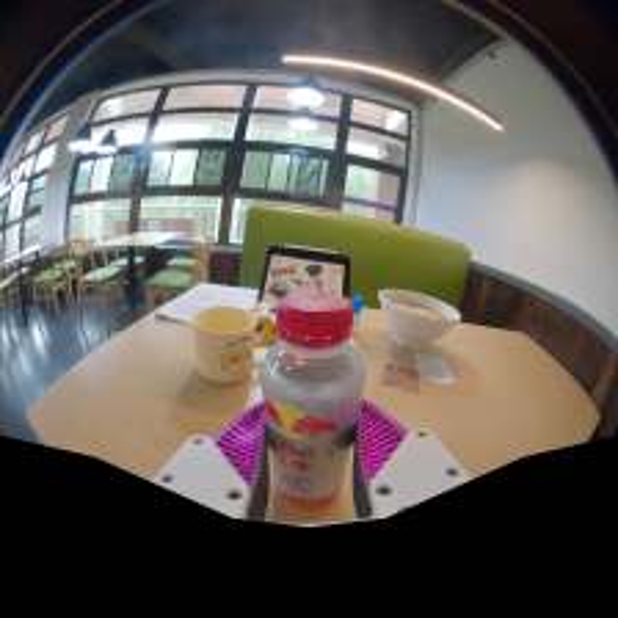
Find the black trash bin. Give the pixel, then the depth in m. I can't tell, because I don't see any black trash bin.
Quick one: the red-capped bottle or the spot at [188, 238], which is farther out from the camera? The farther one is the spot at [188, 238].
